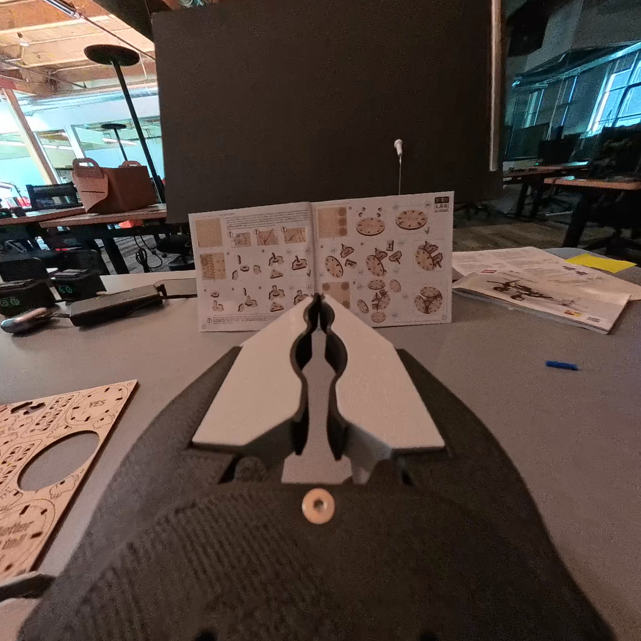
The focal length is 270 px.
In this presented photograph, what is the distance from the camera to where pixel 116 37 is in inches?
159.54

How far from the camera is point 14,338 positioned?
16.76 inches

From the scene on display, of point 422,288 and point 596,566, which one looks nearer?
point 596,566

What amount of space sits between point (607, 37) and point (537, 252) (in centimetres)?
706.9

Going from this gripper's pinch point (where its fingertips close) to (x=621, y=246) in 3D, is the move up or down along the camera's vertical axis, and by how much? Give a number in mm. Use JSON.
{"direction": "up", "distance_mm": 579}

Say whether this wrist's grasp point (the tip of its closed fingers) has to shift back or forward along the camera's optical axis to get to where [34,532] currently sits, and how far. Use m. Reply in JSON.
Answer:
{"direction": "forward", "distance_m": 0.022}

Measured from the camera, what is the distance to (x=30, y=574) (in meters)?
0.10

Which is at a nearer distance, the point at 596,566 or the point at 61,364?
the point at 596,566

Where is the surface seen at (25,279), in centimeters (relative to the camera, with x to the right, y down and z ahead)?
(-57.0, -8.0, 52.1)

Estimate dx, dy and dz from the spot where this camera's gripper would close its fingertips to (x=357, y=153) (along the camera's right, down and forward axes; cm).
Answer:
(4.9, -20.7, 20.5)

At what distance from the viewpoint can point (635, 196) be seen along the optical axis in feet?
5.88

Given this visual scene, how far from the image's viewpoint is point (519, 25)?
455.1 cm

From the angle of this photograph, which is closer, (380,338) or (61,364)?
(380,338)

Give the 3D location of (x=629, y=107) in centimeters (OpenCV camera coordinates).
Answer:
(510.3, -352.6, 444.1)

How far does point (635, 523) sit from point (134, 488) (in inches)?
10.13

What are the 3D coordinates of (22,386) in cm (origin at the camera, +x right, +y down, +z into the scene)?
(-35.1, 7.7, 31.7)

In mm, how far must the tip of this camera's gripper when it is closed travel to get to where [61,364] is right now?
398

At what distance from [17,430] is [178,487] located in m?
0.33

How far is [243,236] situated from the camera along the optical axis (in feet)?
1.22

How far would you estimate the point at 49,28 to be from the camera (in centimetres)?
408.3

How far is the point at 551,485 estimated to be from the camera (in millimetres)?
178

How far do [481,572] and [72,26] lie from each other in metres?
7.08

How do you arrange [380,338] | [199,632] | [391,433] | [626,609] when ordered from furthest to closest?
[626,609] → [380,338] → [391,433] → [199,632]

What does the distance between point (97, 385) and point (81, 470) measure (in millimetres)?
123

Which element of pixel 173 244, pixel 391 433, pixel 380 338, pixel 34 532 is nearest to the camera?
pixel 391 433

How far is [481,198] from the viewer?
35.3cm

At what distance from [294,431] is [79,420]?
29.9 cm
